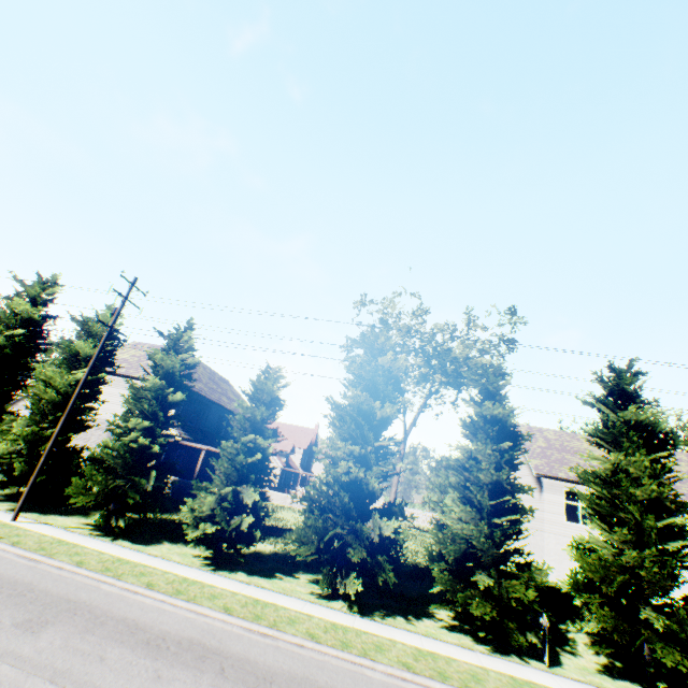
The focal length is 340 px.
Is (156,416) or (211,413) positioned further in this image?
(211,413)

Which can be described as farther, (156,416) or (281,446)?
(281,446)

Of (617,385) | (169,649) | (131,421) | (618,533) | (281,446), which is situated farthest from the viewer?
(281,446)

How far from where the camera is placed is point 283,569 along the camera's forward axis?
15992 millimetres

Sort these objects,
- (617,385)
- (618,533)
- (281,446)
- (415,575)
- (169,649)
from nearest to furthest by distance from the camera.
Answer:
1. (169,649)
2. (618,533)
3. (617,385)
4. (415,575)
5. (281,446)

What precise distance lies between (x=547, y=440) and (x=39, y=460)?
3332 centimetres

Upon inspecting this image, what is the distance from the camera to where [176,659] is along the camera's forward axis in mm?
7488

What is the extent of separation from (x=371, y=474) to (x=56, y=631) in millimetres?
10106

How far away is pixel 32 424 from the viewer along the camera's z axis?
55.7 feet

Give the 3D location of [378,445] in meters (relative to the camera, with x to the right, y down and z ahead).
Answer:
(1.62, 4.72, 15.98)

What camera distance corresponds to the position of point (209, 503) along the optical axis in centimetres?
1439

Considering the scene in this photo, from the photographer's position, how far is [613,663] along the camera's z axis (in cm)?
1269

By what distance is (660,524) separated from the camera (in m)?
12.9

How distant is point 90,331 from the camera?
19531 millimetres

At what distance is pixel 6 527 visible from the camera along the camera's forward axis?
13.2 m

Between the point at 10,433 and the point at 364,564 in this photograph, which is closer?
the point at 364,564

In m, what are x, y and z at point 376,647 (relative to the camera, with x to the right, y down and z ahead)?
(0.95, 8.77, 9.93)

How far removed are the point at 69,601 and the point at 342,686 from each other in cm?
728

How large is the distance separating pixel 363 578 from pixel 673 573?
1199 centimetres

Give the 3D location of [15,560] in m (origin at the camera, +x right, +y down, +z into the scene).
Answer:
(-10.22, 6.74, 10.70)

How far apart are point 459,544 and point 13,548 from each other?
614 inches

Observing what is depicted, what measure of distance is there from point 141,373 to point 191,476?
9.33m

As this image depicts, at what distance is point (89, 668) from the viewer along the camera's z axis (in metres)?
6.62
